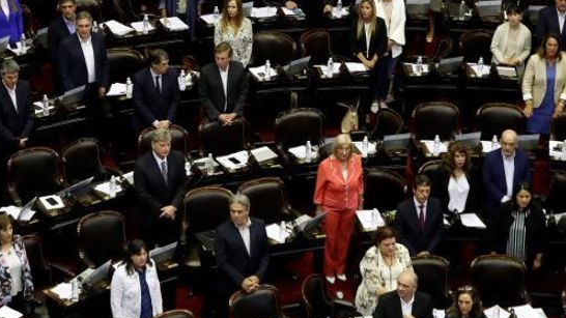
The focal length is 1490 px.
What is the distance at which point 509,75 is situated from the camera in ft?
52.3

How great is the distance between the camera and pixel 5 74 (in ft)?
44.6

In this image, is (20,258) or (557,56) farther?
(557,56)

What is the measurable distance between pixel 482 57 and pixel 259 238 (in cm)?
497

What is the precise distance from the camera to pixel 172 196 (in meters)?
13.2

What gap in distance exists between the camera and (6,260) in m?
11.7

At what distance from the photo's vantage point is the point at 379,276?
12178mm

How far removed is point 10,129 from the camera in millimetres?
13931

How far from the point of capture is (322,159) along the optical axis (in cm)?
1452

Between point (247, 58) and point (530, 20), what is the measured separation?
365cm

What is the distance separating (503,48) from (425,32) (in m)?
1.49

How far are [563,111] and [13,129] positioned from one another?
217 inches

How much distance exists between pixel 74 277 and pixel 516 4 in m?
7.27

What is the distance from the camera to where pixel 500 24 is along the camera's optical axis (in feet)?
55.5

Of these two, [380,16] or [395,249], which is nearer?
[395,249]

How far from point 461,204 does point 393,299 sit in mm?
2426

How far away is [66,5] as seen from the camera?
14971 millimetres

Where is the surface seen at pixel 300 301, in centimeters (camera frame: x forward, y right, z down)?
(1344, 15, 129)

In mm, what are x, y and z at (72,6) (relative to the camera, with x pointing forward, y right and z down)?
(15028, -2136, -1544)

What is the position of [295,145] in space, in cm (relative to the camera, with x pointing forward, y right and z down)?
(1480, 13, -13)
